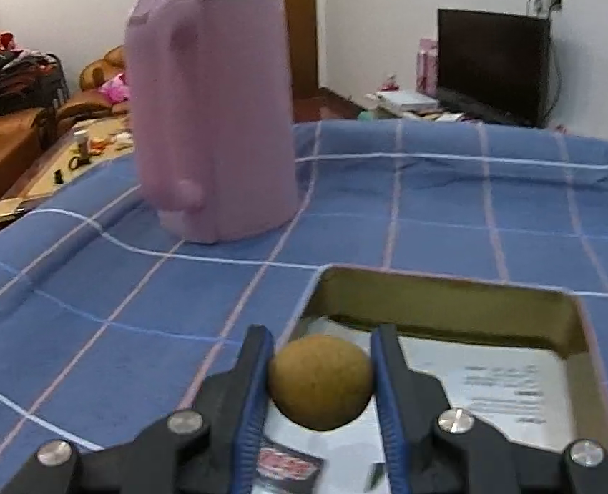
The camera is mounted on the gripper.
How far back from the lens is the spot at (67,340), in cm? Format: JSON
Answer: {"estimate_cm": 25.4}
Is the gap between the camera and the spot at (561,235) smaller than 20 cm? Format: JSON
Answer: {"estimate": false}
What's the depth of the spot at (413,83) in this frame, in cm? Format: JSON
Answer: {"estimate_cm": 265.3}
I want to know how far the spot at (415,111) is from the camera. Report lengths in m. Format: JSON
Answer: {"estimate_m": 2.011}
